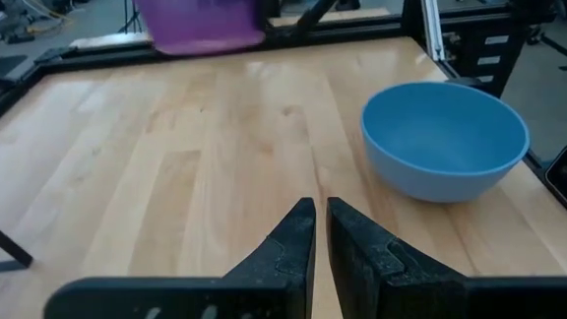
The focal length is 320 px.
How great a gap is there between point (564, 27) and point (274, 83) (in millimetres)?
3124

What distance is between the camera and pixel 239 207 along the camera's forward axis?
0.335 m

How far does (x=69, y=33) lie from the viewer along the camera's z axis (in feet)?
10.510

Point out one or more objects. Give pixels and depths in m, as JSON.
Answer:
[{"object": "blue bowl", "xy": [445, 140], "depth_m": 0.351}]

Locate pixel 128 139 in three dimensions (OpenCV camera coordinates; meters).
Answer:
(-0.214, -0.028, 0.445)

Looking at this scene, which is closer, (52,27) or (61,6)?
(52,27)

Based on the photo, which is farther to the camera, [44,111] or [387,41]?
[387,41]

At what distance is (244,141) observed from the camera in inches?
16.41

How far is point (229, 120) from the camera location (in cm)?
45.5

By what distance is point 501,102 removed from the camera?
0.996 feet

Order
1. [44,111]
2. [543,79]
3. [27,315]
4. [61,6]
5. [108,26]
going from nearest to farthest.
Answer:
[27,315] → [44,111] → [543,79] → [108,26] → [61,6]

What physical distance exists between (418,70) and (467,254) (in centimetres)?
33.8

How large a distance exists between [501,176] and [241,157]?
26.9cm

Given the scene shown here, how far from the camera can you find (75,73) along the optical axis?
62.2 cm

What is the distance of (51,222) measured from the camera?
0.345 metres

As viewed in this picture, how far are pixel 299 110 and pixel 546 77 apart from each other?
2.250 m

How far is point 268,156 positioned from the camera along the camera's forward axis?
39.1 cm

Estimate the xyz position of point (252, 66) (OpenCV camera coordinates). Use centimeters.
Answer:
(-5.5, -16.7, 57.5)
